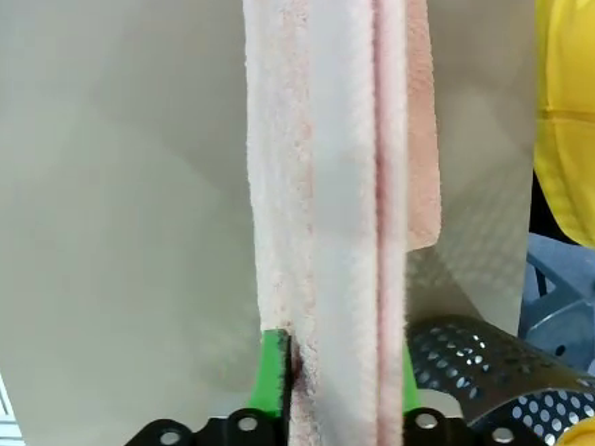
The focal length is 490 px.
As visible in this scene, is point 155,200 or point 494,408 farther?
point 155,200

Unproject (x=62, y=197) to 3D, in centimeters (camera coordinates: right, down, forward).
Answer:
(-21.9, -2.5, 42.0)

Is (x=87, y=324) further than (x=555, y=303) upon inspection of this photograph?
No

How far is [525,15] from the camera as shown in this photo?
0.46m

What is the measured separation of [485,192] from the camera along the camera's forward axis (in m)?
0.50

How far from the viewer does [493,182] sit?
496 mm

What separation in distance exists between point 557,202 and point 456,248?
0.497 feet

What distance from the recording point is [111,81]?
1.331 ft

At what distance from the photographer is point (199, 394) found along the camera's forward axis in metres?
0.49

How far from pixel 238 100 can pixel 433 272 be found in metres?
0.27

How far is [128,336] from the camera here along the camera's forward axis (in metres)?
0.46

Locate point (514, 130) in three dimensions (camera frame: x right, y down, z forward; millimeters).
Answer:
(234, -102, 486)

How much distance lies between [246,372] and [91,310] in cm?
17.2

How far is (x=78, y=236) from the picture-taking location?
43.1 centimetres

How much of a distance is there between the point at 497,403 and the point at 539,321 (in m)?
0.96

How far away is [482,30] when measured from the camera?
1.492 ft

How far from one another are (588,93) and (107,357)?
0.56 metres

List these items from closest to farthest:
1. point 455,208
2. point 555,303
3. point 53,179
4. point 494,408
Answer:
point 494,408
point 53,179
point 455,208
point 555,303

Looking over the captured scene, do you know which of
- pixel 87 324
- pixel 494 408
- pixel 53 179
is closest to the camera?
pixel 494 408

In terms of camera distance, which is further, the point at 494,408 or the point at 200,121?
the point at 200,121

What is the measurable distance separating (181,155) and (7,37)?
208 millimetres

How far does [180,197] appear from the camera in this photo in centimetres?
44.1

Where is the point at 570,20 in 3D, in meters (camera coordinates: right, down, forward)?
(0.296, -0.225, 0.445)
